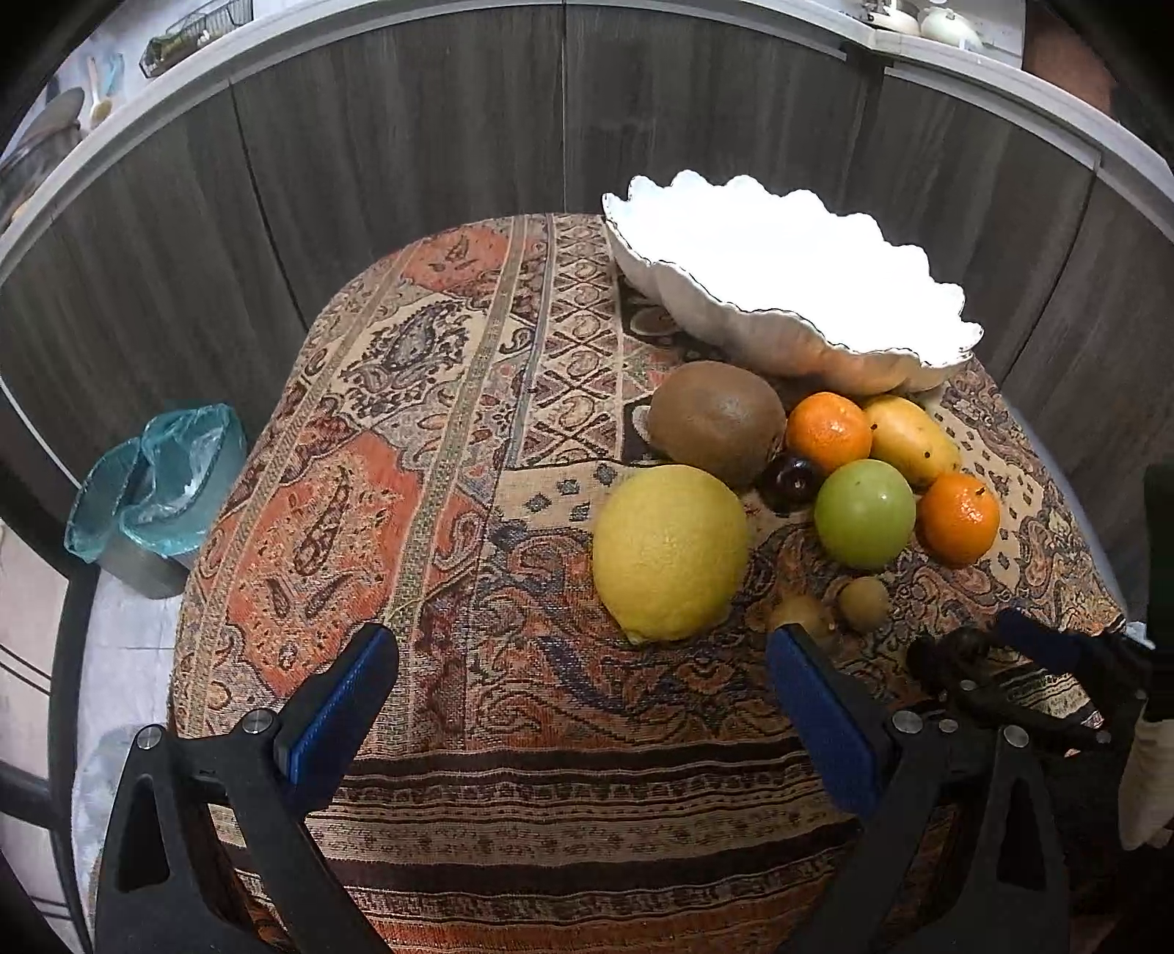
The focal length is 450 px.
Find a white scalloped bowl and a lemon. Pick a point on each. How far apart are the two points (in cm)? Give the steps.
White scalloped bowl: at (797, 289), depth ≈ 32.0 cm
Lemon: at (670, 548), depth ≈ 13.4 cm
Gap in the image plane ≈ 24.7 cm
Depth gap = 32.0 − 13.4 = 18.6 cm
Straight-line distance = √(gap in the image plane² + depth gap²) = √(24.7² + 18.6²) = 30.9 cm
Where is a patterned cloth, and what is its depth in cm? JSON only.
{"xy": [548, 783], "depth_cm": 12.9}
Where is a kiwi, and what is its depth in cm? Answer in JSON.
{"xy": [715, 415], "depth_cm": 17.8}
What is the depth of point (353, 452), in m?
0.213
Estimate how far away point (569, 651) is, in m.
0.158
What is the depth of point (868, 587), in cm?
15.4
